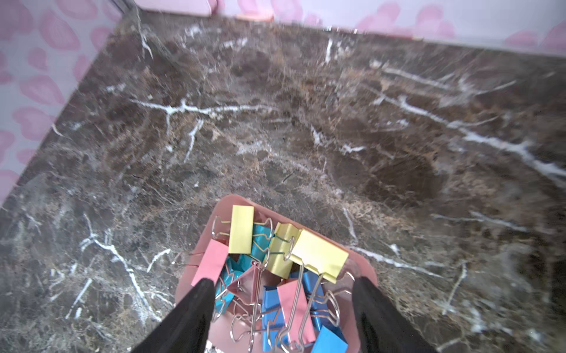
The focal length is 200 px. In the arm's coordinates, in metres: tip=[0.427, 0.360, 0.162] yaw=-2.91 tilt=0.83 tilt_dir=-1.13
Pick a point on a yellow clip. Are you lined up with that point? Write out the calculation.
Yellow clip: pixel (323, 258)
Where the gripper would land if lowered straight down: (305, 271)
Error right in the image ≈ 0.018 m
Error up in the image ≈ 0.011 m
Image right, in the arm's axes = (cos(yaw), sin(yaw)) = (cos(-2.91), sin(-2.91)) = (-0.973, -0.230)
Image up, in the arm's axes = (-sin(yaw), cos(yaw)) = (0.230, -0.973)
Move = error right × image right + error up × image up = 0.018 × (-0.973, -0.230) + 0.011 × (0.230, -0.973) = (-0.015, -0.015) m
Target = tip + move = (0.427, 0.360) + (-0.015, -0.015) = (0.412, 0.345) m
Distance to move = √((-0.015)² + (-0.015)²) = 0.021 m
Lined up (within 0.02 m)? 0.021 ≥ 0.02, so no
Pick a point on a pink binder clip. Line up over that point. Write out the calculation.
Pink binder clip: pixel (215, 256)
Where the gripper would land if lowered straight down: (305, 271)
Error right in the image ≈ -0.101 m
Error up in the image ≈ 0.011 m
Image right, in the arm's axes = (cos(yaw), sin(yaw)) = (cos(-2.91), sin(-2.91)) = (-0.973, -0.230)
Image up, in the arm's axes = (-sin(yaw), cos(yaw)) = (0.230, -0.973)
Move = error right × image right + error up × image up = -0.101 × (-0.973, -0.230) + 0.011 × (0.230, -0.973) = (0.101, 0.013) m
Target = tip + move = (0.427, 0.360) + (0.101, 0.013) = (0.528, 0.373) m
Distance to move = √(0.101² + 0.013²) = 0.102 m
Already lined up (within 0.02 m)? 0.102 ≥ 0.02, so no
